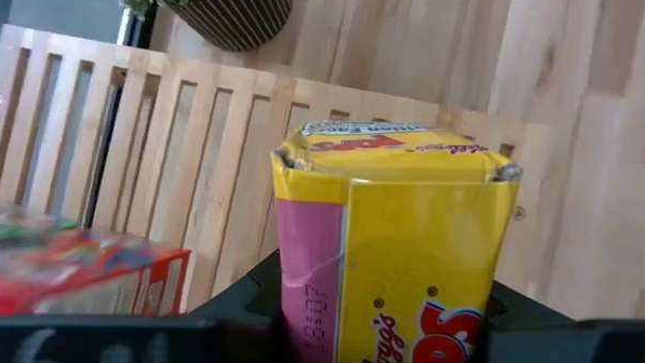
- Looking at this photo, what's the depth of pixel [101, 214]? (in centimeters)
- 24.9 centimeters
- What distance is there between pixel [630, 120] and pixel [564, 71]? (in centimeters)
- 8.3 centimeters
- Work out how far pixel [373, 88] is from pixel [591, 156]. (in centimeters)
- 24.1 centimeters
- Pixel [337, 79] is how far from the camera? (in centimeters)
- 40.2 centimeters
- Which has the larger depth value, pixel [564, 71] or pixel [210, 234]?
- pixel [564, 71]
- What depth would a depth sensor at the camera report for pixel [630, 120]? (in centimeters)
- 35.7 centimeters
